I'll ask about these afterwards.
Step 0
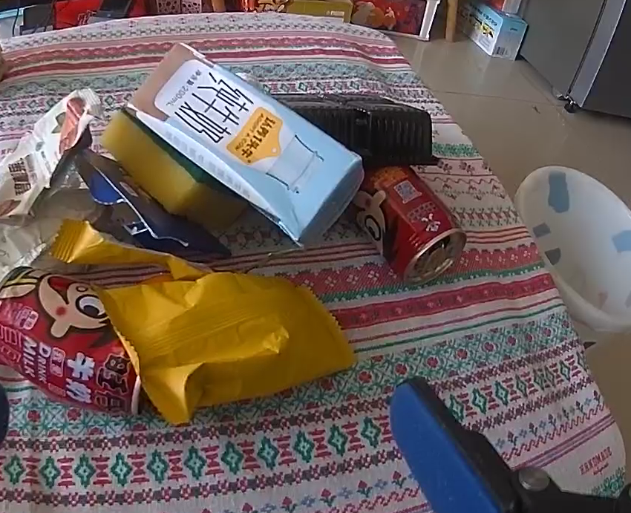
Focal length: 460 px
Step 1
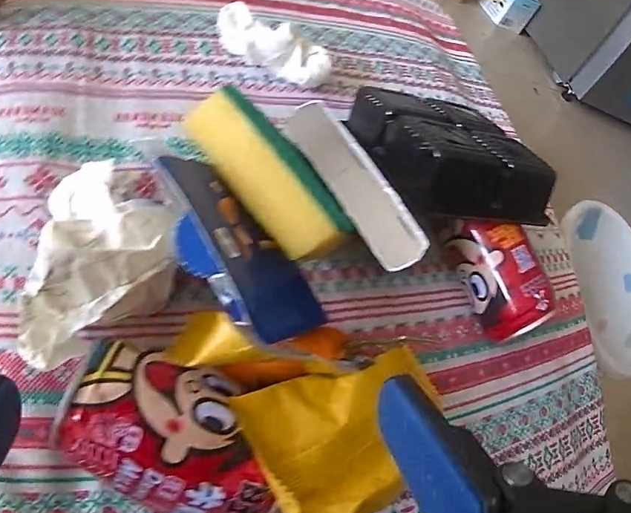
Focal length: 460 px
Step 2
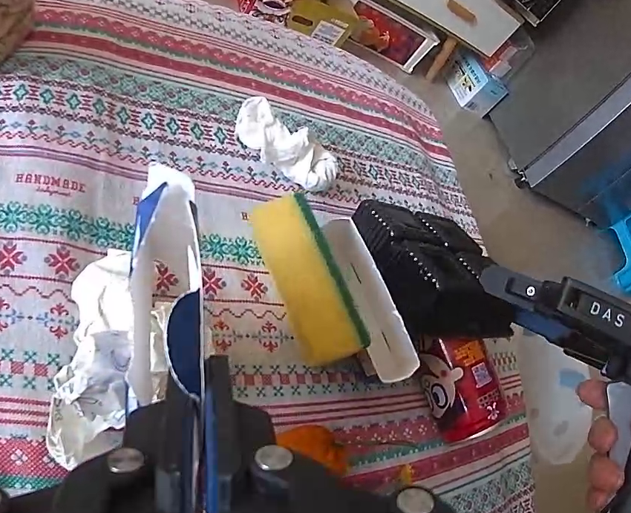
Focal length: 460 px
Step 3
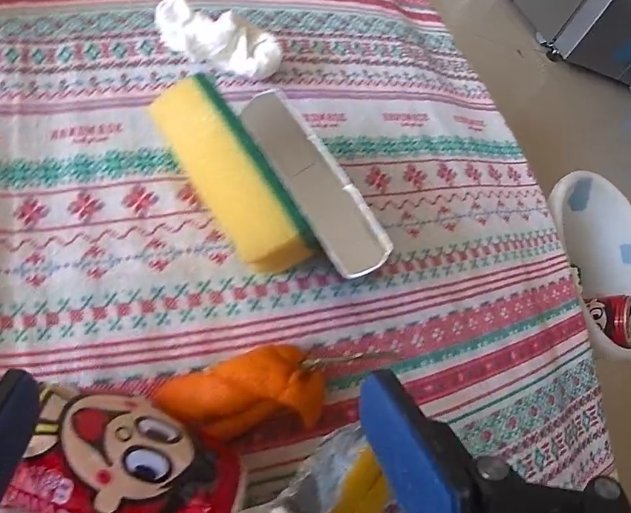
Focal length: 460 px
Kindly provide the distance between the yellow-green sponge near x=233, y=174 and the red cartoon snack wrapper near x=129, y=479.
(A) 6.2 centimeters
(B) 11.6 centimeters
B
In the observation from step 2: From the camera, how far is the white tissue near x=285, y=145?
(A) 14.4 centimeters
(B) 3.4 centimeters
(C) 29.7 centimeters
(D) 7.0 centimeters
C
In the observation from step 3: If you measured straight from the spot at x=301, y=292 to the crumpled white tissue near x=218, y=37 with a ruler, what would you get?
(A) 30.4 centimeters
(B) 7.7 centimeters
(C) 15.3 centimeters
C
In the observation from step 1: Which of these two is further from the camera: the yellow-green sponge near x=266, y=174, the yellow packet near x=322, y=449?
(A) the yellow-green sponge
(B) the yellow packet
A
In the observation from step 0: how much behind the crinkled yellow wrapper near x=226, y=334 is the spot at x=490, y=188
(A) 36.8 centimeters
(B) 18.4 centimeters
B
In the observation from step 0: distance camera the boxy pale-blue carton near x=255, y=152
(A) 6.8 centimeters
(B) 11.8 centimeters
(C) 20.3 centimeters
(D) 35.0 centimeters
C
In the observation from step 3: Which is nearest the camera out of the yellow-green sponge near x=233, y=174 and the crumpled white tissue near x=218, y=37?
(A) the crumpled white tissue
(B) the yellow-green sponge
B
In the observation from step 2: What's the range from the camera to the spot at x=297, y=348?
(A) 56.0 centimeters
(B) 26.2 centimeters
B
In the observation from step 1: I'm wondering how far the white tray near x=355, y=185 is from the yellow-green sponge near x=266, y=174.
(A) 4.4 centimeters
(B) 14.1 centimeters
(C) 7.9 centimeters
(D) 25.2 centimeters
A
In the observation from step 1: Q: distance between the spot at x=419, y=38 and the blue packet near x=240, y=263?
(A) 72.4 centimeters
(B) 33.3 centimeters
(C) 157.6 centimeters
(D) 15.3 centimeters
B
